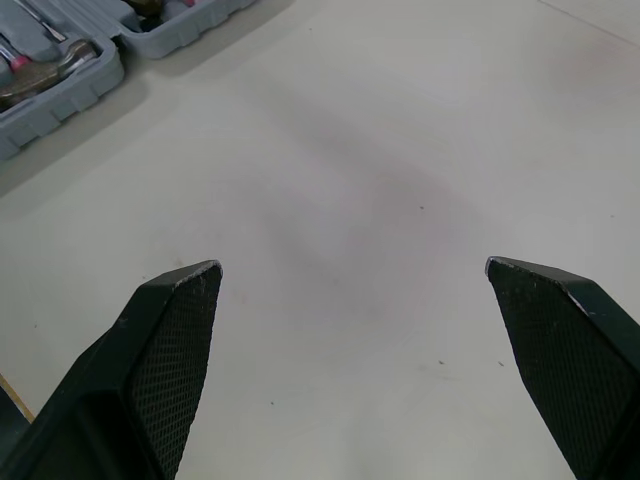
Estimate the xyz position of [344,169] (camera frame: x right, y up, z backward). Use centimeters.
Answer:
(1.3, 4.0, -21.2)

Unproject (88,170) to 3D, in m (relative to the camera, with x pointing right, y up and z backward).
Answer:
(-0.128, 0.040, -0.215)

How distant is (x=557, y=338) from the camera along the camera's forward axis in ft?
0.24

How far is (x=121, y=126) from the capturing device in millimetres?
227

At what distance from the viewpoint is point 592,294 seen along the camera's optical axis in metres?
0.07

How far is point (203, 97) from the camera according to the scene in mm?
235

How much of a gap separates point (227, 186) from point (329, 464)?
0.458 ft

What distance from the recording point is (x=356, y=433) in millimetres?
152

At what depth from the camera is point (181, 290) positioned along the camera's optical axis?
0.249ft

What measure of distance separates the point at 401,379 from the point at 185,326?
108 mm

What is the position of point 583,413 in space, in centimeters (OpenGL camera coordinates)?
(4.5, -2.9, -6.6)

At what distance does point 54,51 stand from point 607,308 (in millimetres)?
303

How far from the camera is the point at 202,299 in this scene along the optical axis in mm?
88

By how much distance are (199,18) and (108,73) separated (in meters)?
0.07

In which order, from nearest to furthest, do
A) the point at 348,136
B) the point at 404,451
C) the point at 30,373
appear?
the point at 404,451 < the point at 30,373 < the point at 348,136

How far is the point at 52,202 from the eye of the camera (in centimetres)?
20.7

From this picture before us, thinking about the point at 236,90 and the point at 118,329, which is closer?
the point at 118,329

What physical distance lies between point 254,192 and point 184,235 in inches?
1.65

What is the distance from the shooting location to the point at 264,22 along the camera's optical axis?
262 millimetres

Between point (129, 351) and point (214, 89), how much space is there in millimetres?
213

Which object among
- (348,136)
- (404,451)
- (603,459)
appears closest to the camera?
(603,459)

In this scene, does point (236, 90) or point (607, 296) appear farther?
point (236, 90)

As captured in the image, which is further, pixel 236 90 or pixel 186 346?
pixel 236 90
